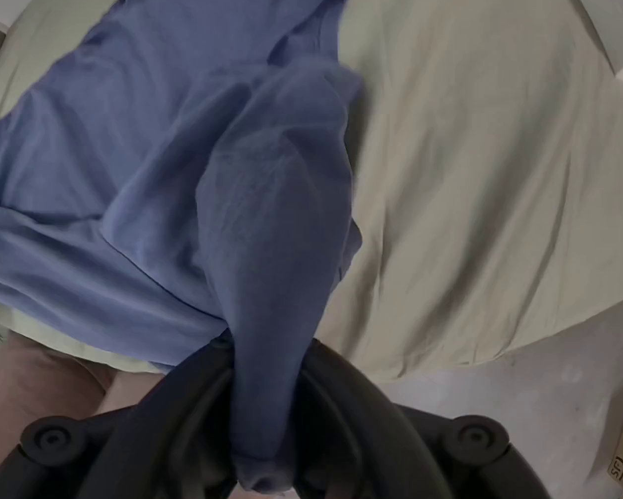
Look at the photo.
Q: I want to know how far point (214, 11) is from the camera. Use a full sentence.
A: Along the camera's viewing axis, point (214, 11) is 0.172 m out.
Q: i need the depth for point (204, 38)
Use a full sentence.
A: The depth at point (204, 38) is 0.174 m.
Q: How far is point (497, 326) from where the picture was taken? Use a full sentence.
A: Looking through the camera, point (497, 326) is about 0.146 m away.
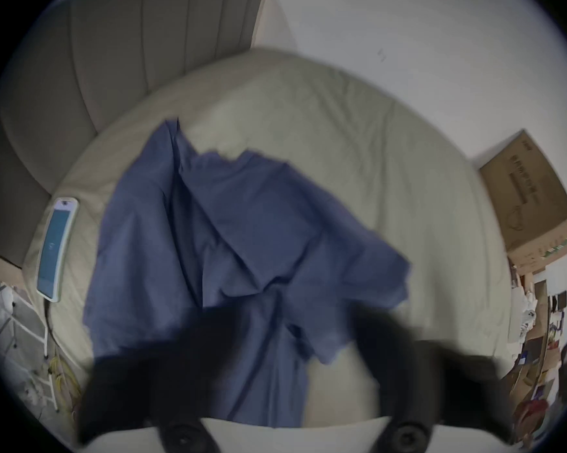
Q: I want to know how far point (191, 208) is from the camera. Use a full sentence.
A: Along the camera's viewing axis, point (191, 208) is 0.189 m out.
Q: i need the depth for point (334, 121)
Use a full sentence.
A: The depth at point (334, 121) is 0.348 m.
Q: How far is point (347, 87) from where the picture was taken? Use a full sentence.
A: Looking through the camera, point (347, 87) is about 0.475 m away.
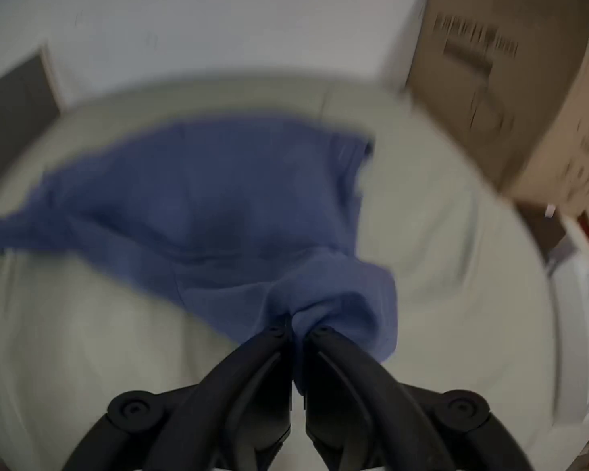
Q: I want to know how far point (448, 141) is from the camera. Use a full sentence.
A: Along the camera's viewing axis, point (448, 141) is 0.355 m out.
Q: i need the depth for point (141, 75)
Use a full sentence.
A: The depth at point (141, 75) is 0.504 m.
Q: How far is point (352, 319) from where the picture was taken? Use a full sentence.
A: Looking through the camera, point (352, 319) is about 0.103 m away.
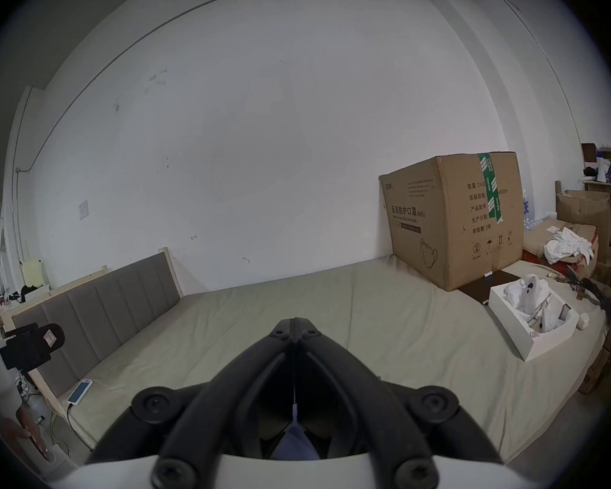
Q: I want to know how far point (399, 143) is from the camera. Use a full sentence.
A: Along the camera's viewing axis, point (399, 143) is 1.092 m out.
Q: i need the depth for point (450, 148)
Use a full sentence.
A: The depth at point (450, 148) is 1.075 m.
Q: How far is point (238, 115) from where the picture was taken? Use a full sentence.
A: Looking through the camera, point (238, 115) is about 1.067 m away.
